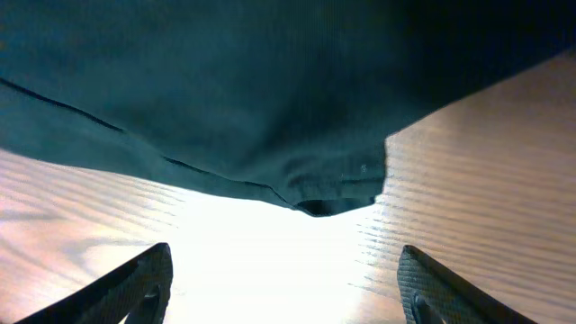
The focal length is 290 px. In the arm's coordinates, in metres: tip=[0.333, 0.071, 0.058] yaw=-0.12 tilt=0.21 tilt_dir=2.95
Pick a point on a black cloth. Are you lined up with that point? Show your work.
Black cloth: pixel (230, 98)
Where the gripper would land: (311, 179)
Error right in the image ≈ -0.040 m
Error up in the image ≈ 0.041 m
Image right, in the arm's axes = (cos(yaw), sin(yaw)) = (cos(-0.12), sin(-0.12)) = (0.993, -0.120)
Image up, in the arm's axes = (-sin(yaw), cos(yaw)) = (0.120, 0.993)
Move = error right × image right + error up × image up = -0.040 × (0.993, -0.120) + 0.041 × (0.120, 0.993) = (-0.035, 0.046) m
New position = tip + move = (0.333, 0.071) + (-0.035, 0.046) = (0.298, 0.117) m
Length of the move = √((-0.035)² + 0.046²) = 0.058 m
Lined up (within 0.02 m)? 0.058 ≥ 0.02, so no
